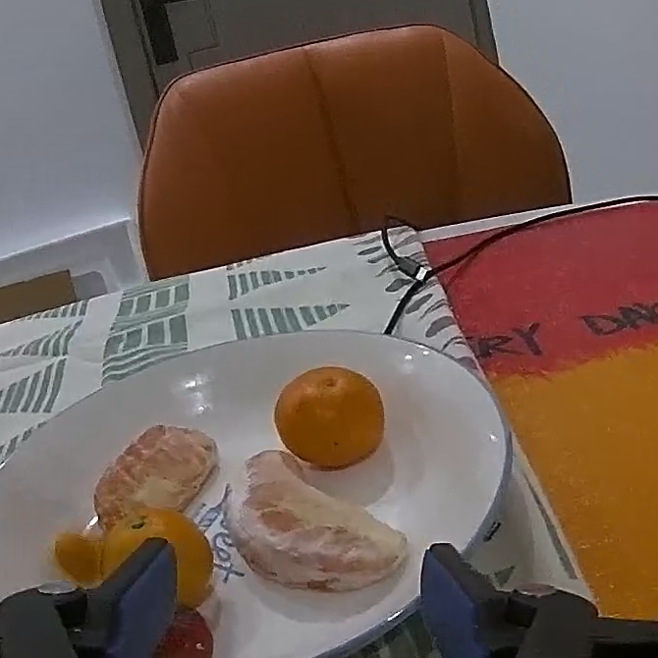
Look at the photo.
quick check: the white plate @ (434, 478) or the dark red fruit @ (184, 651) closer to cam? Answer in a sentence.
Measured from the camera, the closer of the white plate @ (434, 478) and the dark red fruit @ (184, 651) is the dark red fruit.

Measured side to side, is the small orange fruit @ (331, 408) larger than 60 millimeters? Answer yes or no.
No

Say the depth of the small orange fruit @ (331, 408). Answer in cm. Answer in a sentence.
The estimated depth of the small orange fruit @ (331, 408) from the camera is 28 centimeters.

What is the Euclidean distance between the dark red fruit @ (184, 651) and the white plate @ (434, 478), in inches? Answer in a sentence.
In the real scene, the dark red fruit @ (184, 651) and the white plate @ (434, 478) are separated by 4 inches, point to point.

